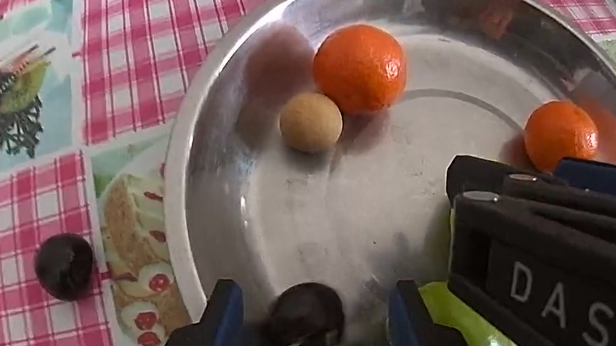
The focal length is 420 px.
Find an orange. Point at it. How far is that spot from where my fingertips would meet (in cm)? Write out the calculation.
Where the fingertips would meet: at (312, 293), depth ≈ 13.1 cm
Orange: at (358, 69), depth ≈ 16.5 cm
Forward = object depth - fingertip depth = 16.5 - 13.1 = 3.4 cm
Right of the fingertips ≈ 1.8 cm
Down from the fingertips ≈ -8.1 cm
Straight-line distance = √(forward² + right² + down²) = √(3.4² + 1.8² + (-8.1)²) = 9.0 cm
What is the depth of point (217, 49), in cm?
16.3
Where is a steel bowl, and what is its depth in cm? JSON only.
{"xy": [354, 219], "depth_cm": 17.4}
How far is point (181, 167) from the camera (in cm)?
14.3
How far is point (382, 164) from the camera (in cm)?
18.4
